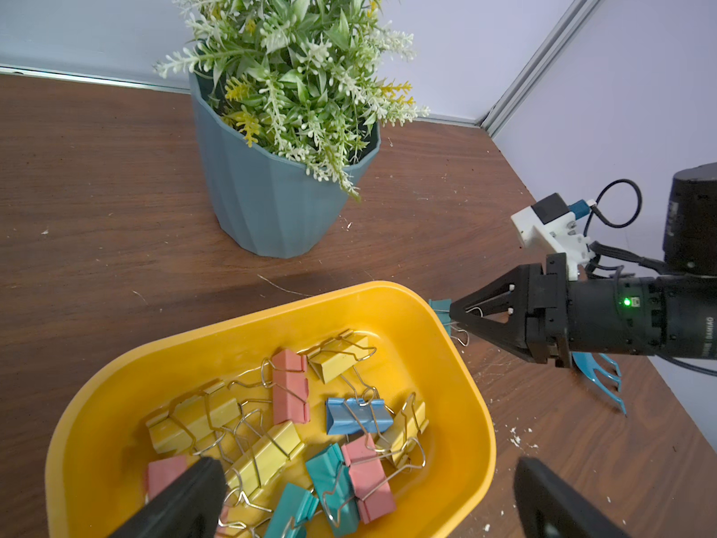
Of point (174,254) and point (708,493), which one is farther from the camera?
Point (708,493)
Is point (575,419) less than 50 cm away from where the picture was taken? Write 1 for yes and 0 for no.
1
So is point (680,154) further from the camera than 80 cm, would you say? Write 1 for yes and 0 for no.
0
